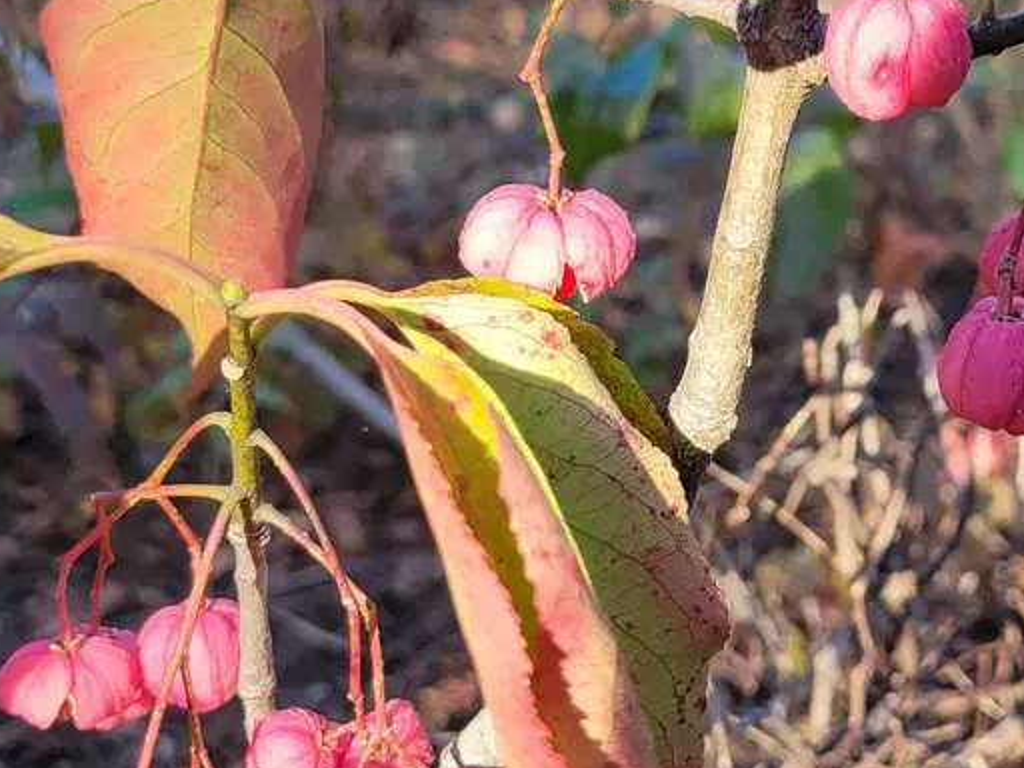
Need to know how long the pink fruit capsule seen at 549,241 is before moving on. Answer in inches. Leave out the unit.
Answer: 0.6
